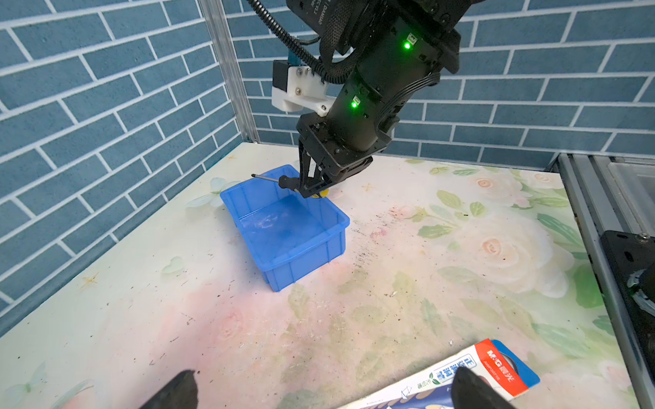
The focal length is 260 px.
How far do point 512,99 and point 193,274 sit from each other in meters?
0.604

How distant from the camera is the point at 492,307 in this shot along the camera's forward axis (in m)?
0.295

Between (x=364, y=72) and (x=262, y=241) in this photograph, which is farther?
(x=262, y=241)

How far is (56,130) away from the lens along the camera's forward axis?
39.4 cm

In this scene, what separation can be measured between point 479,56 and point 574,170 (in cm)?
24.8

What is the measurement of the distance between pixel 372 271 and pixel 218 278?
0.728 feet

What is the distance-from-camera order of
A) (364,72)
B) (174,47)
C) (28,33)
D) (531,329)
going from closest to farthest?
(364,72) → (531,329) → (28,33) → (174,47)

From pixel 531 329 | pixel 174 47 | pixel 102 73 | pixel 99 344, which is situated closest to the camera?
pixel 531 329

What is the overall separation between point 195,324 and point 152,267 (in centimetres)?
14.0

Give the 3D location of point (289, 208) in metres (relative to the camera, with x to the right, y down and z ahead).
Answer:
(-0.068, 0.009, 0.460)

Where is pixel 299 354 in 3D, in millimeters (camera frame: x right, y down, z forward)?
(-31, 158, 279)

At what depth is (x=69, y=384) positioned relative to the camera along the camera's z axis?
0.903 ft

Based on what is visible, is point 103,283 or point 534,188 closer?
point 103,283

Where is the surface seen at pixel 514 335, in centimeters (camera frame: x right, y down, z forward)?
(19.9, 13.2, 26.8)

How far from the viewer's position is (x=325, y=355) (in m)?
0.275

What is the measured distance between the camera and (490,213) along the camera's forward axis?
1.347 feet

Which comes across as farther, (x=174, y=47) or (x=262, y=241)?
(x=174, y=47)

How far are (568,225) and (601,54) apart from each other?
0.814 ft

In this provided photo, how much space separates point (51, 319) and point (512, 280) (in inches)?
24.09

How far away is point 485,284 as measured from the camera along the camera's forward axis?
318 mm

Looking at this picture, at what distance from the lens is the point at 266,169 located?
1.942 ft

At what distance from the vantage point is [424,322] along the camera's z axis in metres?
0.291

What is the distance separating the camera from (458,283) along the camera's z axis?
324 mm
